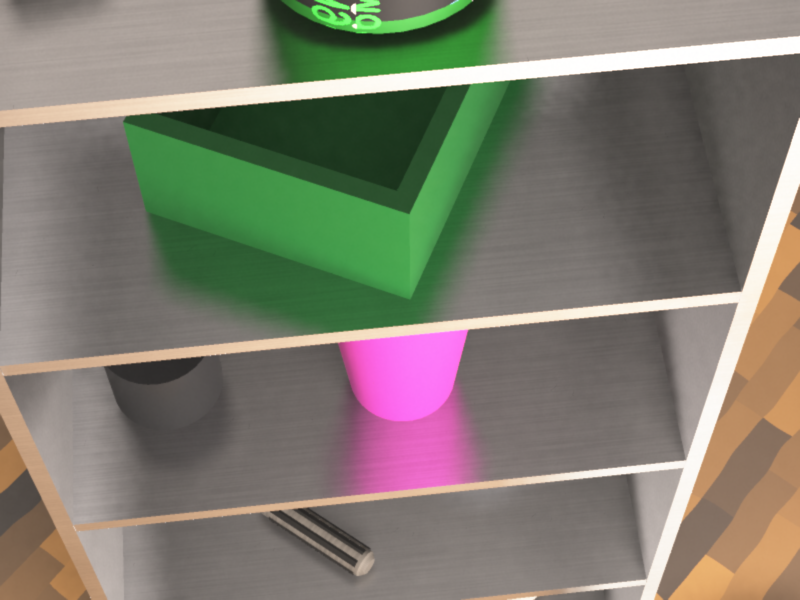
Operator: From the camera, how far is the screwdriver at (324, 538)? Roughly is fine. Write numbers in words.
Robot: eighty-five centimetres
Operator: In the actual world, the screwdriver at (324, 538) is how far from point (673, 588)? Roughly is fine. Write numbers in words.
Robot: twenty-seven centimetres
Operator: Any idea how far point (669, 575) is from point (47, 243)? Roughly is fine. Write numbers in words.
Robot: fifty-four centimetres
Operator: How far does point (673, 588) lie from the point of view of this shot? Roughly is fine. Write numbers in words.
Robot: one hundred one centimetres
Operator: Distance of point (531, 598) from camera < 40 centimetres? Yes or no?
Robot: no
Operator: How far back from the lens is point (220, 590)? Roughly is fine. Write numbers in words.
Robot: eighty-five centimetres
Operator: Find the distance between point (220, 590) and point (531, 598). Roughly is fine. Write numbers in words.
Robot: twenty-two centimetres
